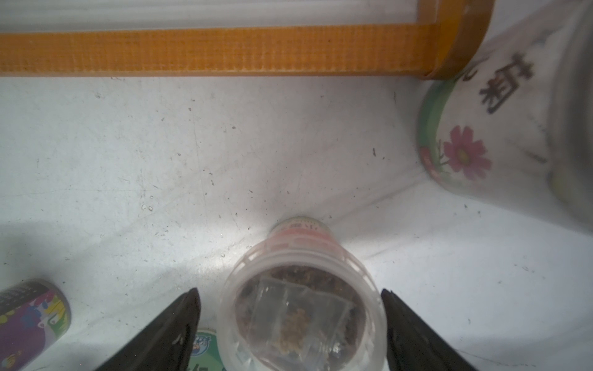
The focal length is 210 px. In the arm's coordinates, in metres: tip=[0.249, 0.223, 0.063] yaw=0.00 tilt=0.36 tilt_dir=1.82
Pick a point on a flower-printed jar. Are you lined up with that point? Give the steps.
Flower-printed jar: at (475, 138)
Going straight down, the gripper lands at: (295, 254)
Gap right in the image ~ 0.075 m
Gap up in the image ~ 0.070 m
Image right, in the arm's axes = (cos(yaw), sin(yaw)) = (cos(0.00), sin(0.00)) = (1.000, 0.000)
Image up, in the arm's axes = (-sin(yaw), cos(yaw)) = (0.000, 1.000)
Move = gap right * image right + gap up * image up = 0.075 * (1.000, 0.000) + 0.070 * (0.000, 1.000) = (0.075, 0.070) m
Target = tip + move = (0.249, 0.223) + (0.075, 0.070) = (0.324, 0.293) m
Length of the move = sqrt(0.075**2 + 0.070**2) = 0.103 m
Lined up (within 0.02 m)? 0.103 >= 0.02, so no
